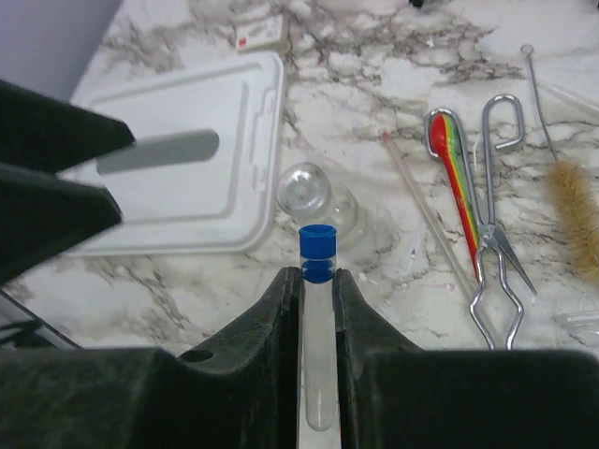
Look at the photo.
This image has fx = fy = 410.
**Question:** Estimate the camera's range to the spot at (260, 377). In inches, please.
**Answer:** 2.5 inches

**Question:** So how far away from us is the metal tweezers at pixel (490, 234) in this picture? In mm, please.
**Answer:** 287 millimetres

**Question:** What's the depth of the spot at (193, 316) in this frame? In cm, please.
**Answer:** 39.1 centimetres

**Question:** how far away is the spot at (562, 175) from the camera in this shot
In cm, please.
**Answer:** 26.7 centimetres

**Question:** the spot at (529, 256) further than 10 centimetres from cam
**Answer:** yes

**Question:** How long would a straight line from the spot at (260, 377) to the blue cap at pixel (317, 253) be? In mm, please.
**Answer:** 76 millimetres

